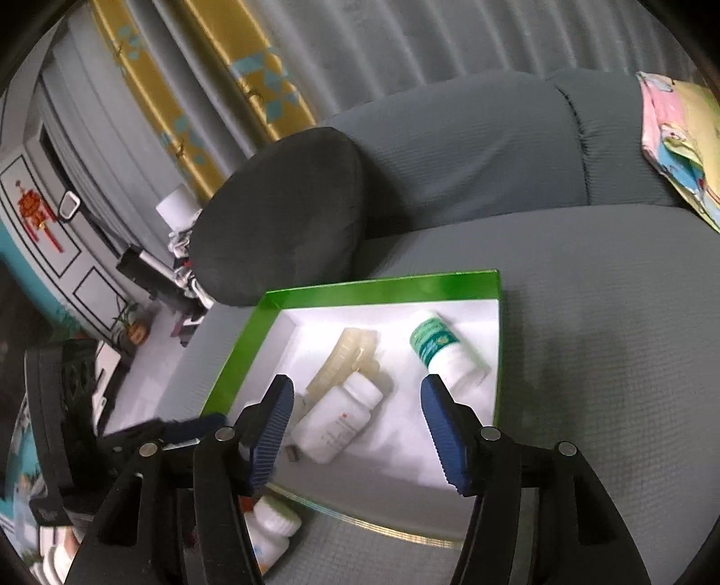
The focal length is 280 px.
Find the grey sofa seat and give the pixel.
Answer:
(608, 360)

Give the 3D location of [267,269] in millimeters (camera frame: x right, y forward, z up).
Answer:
(-129, 383, 56)

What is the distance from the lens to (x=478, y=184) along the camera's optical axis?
0.371 m

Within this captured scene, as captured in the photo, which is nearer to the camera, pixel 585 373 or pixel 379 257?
pixel 585 373

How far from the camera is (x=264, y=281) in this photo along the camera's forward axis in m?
0.394

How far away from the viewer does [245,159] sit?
33.14 inches

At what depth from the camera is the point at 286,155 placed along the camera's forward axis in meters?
0.388

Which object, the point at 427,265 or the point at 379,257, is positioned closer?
the point at 427,265

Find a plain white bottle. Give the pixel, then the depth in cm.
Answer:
[338,419], 21.3 cm

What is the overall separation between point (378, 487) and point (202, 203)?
125.8cm

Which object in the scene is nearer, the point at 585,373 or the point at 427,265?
the point at 585,373

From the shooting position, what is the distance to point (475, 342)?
0.789ft

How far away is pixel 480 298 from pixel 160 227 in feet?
5.205

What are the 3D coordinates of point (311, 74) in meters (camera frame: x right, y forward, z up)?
(-0.141, 0.614, 0.714)

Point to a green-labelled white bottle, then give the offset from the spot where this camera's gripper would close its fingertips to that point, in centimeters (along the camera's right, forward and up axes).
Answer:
(443,351), offset (6.8, 8.5, 0.2)

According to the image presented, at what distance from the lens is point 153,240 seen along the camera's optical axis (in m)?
1.267

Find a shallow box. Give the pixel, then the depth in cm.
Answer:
(243, 356), 29.3 cm

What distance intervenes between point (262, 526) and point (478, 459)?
0.642ft

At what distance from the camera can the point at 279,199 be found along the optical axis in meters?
0.372

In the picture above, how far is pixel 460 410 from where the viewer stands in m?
0.085

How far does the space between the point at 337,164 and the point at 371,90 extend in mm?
574

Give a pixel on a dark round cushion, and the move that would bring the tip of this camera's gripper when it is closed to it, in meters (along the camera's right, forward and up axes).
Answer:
[279,216], offset (-0.111, 0.238, 0.166)
